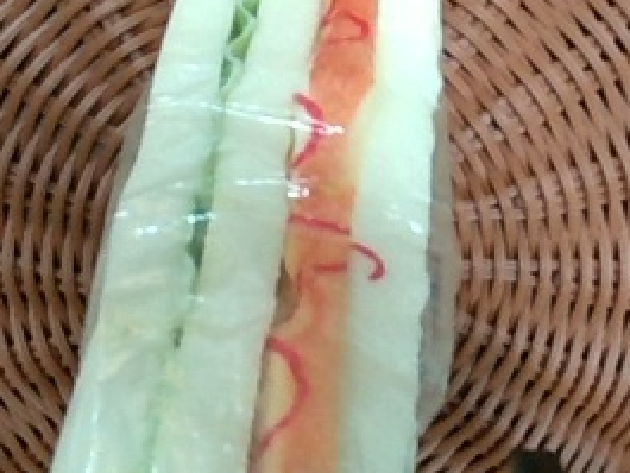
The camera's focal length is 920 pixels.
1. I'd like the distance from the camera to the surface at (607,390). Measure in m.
0.230 m
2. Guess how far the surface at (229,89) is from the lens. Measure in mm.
157 mm
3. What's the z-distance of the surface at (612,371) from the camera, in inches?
9.0 in
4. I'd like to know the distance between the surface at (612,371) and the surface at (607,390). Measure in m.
0.005 m
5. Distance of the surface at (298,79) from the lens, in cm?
15.8 cm
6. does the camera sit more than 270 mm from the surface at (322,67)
no
